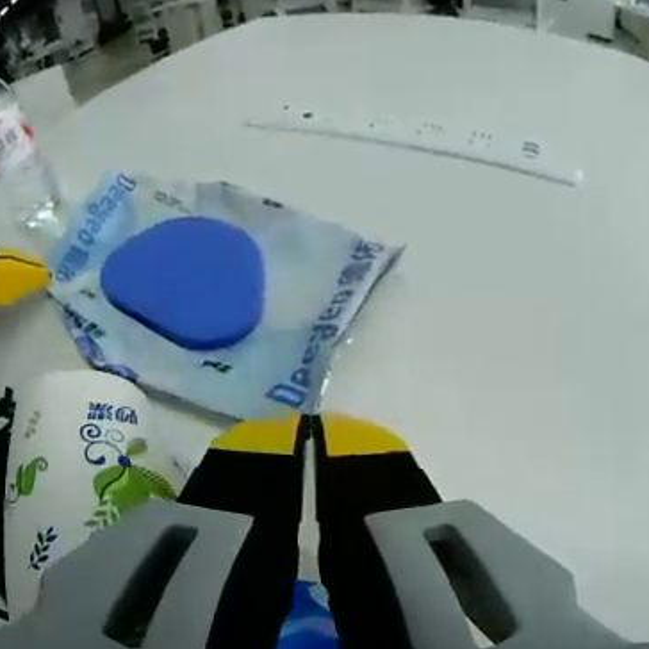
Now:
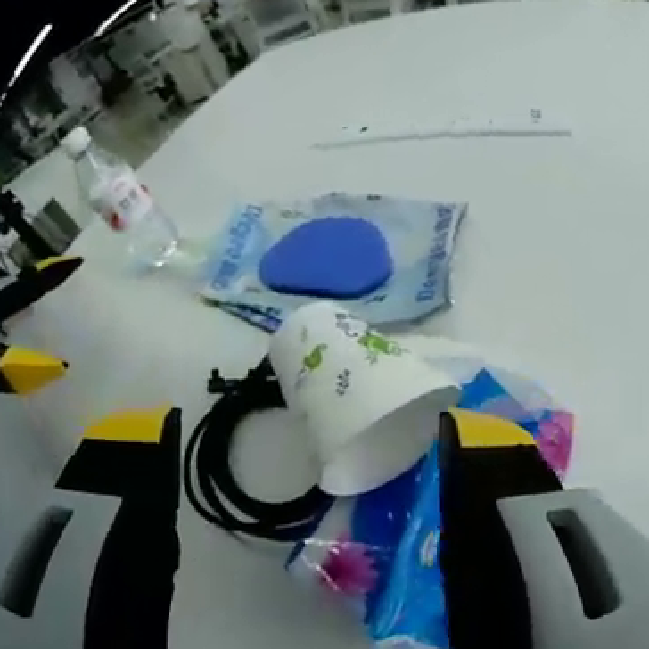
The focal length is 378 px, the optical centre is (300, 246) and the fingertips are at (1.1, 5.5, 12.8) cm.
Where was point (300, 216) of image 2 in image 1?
[177, 206]
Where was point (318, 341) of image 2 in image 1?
[39, 450]
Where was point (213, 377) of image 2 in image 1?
[5, 397]
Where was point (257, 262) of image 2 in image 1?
[105, 257]
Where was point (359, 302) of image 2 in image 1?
[193, 359]
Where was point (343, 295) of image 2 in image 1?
[179, 340]
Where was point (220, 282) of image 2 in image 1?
[64, 271]
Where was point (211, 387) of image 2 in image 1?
out of view
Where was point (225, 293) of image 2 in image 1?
[62, 287]
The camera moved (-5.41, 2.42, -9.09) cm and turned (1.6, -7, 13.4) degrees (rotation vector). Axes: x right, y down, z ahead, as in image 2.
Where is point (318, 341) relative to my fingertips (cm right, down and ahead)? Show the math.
In image 1: (39, 450)
Lens distortion: too large to triangulate
Depth by eye ≈ 16.9 cm
Right of the camera = (x - centre x) * depth / focal length = (318 - 300) * 16.9 / 378 = 0.8 cm
Down from the camera = (y - centre y) * depth / focal length = (341 - 246) * 16.9 / 378 = 4.2 cm
Offset = (right, down, depth) - fingertips = (0.8, 4.2, 16.9) - (1.1, 5.5, 12.8) = (-0.3, -1.3, 4.1) cm
Is that point where the fingertips would close? no
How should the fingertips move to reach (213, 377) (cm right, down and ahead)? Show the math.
In image 1: (5, 397)
Lens distortion: too large to triangulate
Depth by eye ≈ 24.8 cm
Right of the camera ≈ -6.1 cm
Down from the camera ≈ 9.1 cm
Offset = (right, down, depth) - fingertips = (-6.1, 9.1, 24.8) - (1.1, 5.5, 12.8) = (-7.2, 3.6, 12.0) cm
Is that point where the fingertips would close? no
